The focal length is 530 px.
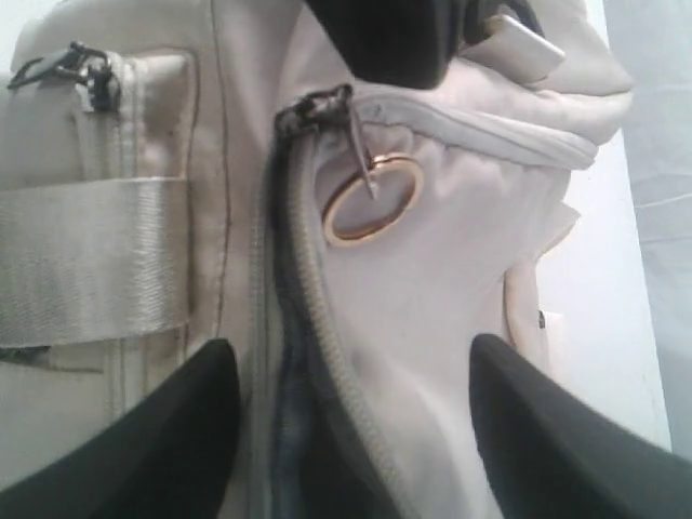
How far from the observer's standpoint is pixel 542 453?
0.082 metres

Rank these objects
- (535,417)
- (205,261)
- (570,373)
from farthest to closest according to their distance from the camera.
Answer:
(570,373)
(205,261)
(535,417)

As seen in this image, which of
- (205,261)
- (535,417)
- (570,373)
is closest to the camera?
(535,417)

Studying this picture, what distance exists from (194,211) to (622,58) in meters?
0.815

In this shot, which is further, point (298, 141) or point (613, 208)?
point (613, 208)

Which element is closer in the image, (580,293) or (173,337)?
(173,337)

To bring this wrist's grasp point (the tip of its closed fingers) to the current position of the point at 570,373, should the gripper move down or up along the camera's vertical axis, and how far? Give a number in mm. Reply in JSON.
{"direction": "down", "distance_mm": 105}

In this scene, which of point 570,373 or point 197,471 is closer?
point 197,471

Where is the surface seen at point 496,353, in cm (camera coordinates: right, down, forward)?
(3.0, 2.3, 10.6)

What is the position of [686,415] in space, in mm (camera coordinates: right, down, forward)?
(434, 227, 684)

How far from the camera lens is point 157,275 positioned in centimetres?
11.0

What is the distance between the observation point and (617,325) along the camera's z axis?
0.625 m

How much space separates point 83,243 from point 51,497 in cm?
5.6

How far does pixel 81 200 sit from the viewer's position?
108mm

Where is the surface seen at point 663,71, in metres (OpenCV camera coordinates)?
(0.425, -0.222, 0.720)

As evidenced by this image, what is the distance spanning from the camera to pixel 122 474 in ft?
0.229

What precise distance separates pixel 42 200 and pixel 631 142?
0.801 meters

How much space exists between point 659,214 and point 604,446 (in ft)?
2.476

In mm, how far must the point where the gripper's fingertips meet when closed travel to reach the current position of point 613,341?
586

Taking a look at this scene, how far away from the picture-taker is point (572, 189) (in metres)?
0.592

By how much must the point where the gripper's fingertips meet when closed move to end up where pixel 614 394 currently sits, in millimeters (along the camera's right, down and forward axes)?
(298, 140, 479)

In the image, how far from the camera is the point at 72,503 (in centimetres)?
6.3

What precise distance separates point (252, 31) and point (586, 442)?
9.8cm

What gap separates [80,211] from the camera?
108 millimetres

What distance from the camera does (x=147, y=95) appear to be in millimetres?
110

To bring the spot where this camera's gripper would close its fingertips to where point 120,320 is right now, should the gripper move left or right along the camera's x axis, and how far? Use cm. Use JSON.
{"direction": "left", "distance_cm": 4.7}
